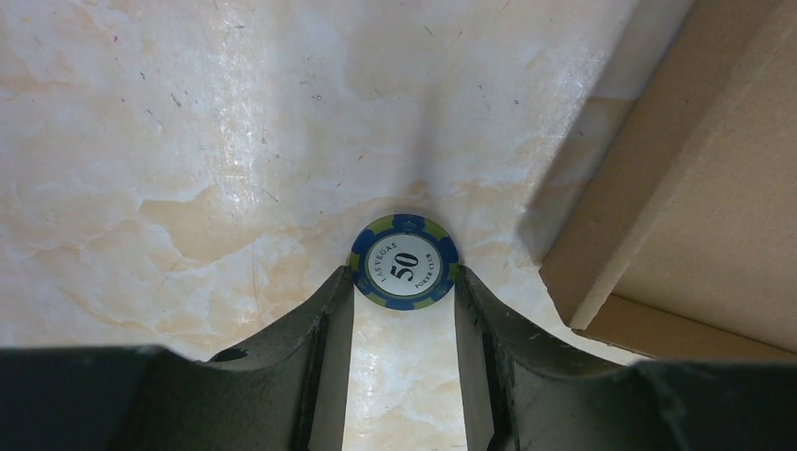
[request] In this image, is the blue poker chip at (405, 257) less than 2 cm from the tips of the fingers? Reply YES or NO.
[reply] YES
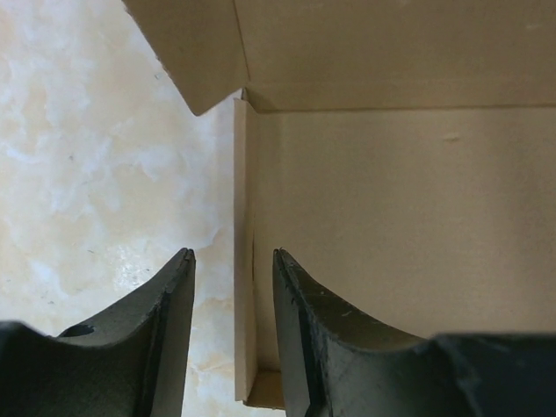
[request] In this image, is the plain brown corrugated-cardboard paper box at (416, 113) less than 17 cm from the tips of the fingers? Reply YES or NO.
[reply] YES
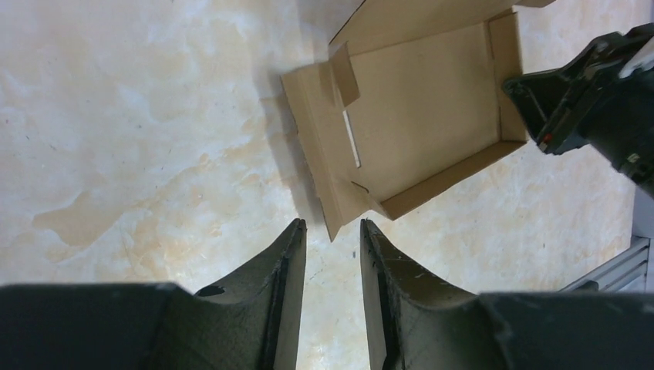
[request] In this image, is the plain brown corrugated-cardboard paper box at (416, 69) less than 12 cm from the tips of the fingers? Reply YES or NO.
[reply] NO
